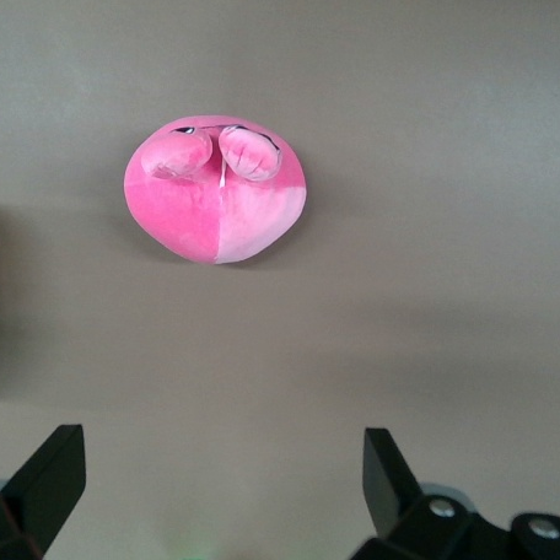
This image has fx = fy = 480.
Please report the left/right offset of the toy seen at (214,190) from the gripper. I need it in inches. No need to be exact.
Left by 1 inch
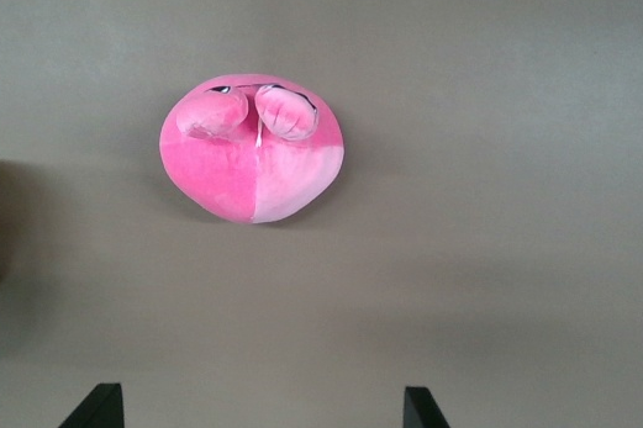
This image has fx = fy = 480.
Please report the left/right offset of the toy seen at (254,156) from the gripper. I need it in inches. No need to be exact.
Left by 1 inch
